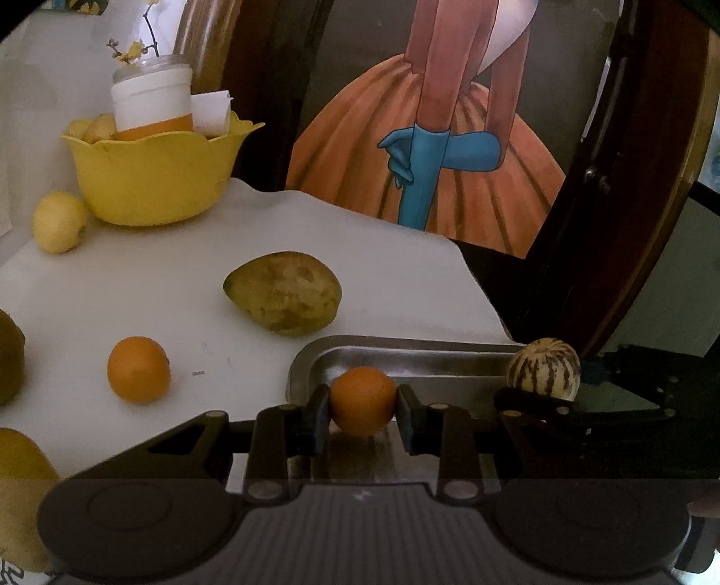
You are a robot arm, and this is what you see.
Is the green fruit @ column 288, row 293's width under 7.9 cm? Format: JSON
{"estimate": true}
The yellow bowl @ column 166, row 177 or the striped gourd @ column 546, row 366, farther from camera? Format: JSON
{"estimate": "yellow bowl"}
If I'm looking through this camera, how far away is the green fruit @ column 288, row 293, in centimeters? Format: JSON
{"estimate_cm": 18.7}
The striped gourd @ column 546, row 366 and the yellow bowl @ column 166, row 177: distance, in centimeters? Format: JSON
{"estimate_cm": 31.0}
